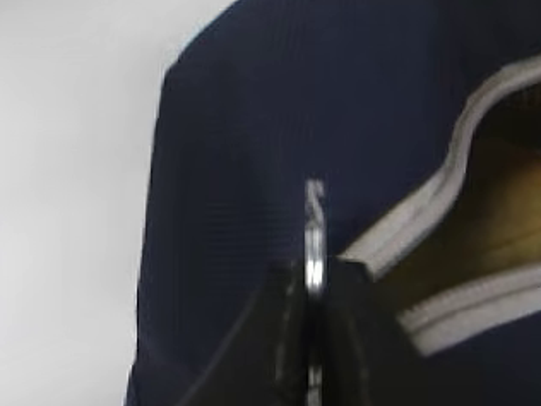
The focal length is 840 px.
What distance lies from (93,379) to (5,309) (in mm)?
51

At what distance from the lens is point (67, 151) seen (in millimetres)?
420

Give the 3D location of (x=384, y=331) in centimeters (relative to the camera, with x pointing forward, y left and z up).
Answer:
(9.6, -1.3, -1.4)

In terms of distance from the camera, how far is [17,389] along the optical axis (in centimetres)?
36.0

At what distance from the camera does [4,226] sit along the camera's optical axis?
398 millimetres

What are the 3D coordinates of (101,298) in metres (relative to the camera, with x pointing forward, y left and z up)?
(0.380, 0.074, -0.042)

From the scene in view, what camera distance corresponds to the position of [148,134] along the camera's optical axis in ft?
1.403

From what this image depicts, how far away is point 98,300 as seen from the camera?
380mm

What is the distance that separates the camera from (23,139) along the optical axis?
16.68 inches

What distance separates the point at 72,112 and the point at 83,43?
1.82 inches

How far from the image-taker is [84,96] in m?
0.438

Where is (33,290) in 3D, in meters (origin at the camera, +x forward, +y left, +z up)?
(0.382, 0.104, -0.038)

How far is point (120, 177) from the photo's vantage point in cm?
41.3

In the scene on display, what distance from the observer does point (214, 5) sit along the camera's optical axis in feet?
1.547
